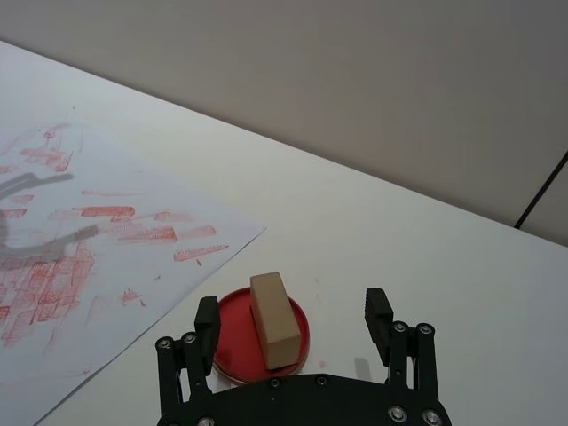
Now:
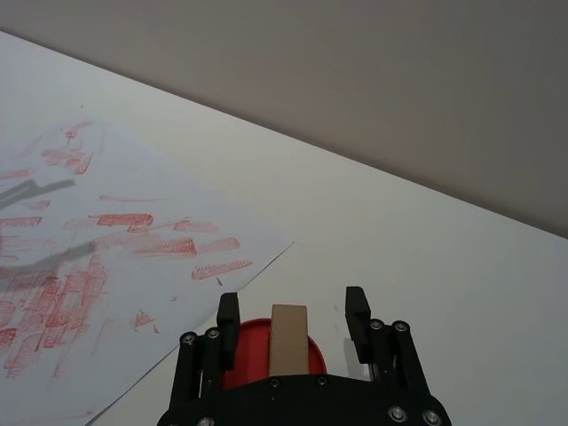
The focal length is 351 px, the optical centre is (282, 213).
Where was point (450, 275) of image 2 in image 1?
[401, 254]
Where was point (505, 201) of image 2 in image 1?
[448, 192]
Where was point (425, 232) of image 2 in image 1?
[380, 219]
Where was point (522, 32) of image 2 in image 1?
[451, 49]
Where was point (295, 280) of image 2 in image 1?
[267, 261]
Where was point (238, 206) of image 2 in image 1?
[213, 199]
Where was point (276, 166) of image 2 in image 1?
[247, 164]
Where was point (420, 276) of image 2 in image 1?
[375, 255]
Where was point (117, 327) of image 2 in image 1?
[106, 302]
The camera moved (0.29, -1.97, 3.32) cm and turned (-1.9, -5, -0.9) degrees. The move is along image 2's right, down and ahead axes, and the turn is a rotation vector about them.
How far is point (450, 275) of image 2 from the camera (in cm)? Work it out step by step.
Match in image 1: (401, 254)
Lens distortion: small
With the camera's turn undone = (401, 254) rotated by (1.9, 5, 0.9) degrees = (435, 246)
Disparity in y = 246 − 275 = -29 px
Pixels from centre = 246 − 213 = 33 px
Depth = (focal length × move down − pixels from centre × move ahead) ÷ disparity = (351 × (-1.97) − 33 × 3.32) ÷ (-29) = (-691.47 − 109.56) ÷ (-29) = -801.03 ÷ (-29) = 27.6 cm
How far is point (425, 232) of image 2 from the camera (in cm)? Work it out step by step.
Match in image 1: (380, 219)
Lens distortion: small
With the camera's turn undone = (380, 219) rotated by (1.9, 5, 0.9) degrees = (414, 209)
Disparity in y = 209 − 232 = -23 px
Pixels from centre = 209 − 213 = -4 px
Depth = (focal length × move down − pixels from centre × move ahead) ÷ disparity = (351 × (-1.97) − (-4) × 3.32) ÷ (-23) = (-691.47 − (-13.28)) ÷ (-23) = -678.19 ÷ (-23) = 29.5 cm
